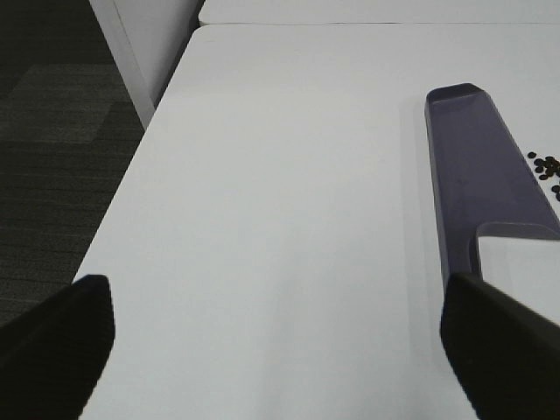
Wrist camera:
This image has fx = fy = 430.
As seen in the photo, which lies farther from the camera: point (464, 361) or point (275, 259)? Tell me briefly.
It's point (275, 259).

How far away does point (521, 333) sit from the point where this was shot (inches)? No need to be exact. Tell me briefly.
3 in, roughly.

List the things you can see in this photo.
A white tabletop, a long dark grey tray, a white box-like object, some small dark pieces, a dark striped floor and two black gripper fingers.

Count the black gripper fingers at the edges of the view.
Two

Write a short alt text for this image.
Gripper above a mostly bare white table

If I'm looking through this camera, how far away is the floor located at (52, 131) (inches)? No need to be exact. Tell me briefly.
Approximately 62 in.

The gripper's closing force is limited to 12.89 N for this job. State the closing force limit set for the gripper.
The closing force limit is 12.89 N.

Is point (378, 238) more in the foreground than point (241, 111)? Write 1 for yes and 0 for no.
1

